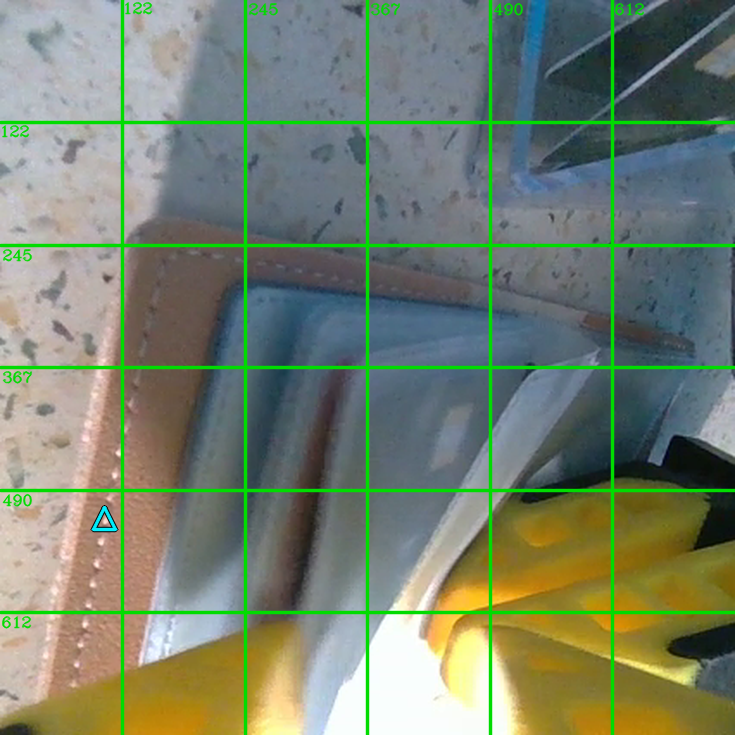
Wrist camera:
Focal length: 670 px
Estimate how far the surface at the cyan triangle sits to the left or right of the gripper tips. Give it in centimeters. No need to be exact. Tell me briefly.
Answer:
I'd say 4 centimetres to the left.
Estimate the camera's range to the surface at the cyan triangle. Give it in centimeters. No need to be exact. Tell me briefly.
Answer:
Somewhere near 9 centimetres.
